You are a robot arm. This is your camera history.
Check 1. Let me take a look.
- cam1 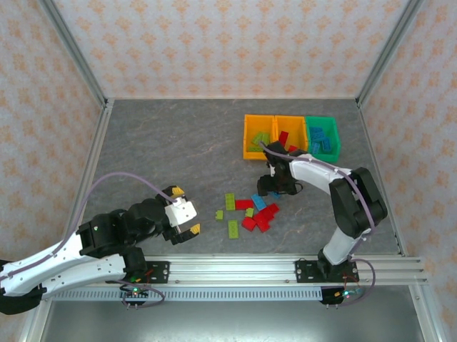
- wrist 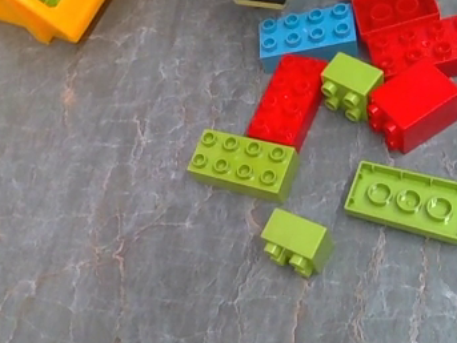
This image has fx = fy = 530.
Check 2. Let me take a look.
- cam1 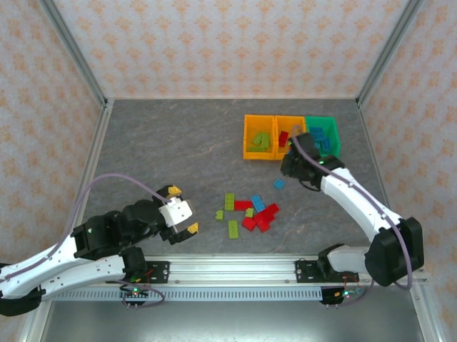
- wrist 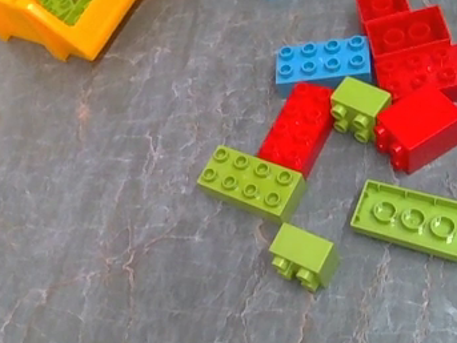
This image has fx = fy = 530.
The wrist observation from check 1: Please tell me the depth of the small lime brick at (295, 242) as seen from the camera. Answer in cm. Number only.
28.4
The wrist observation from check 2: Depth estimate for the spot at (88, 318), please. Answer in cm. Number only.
34.7
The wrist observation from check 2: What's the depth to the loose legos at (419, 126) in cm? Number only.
31.1
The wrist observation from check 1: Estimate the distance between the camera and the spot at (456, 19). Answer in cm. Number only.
32.8
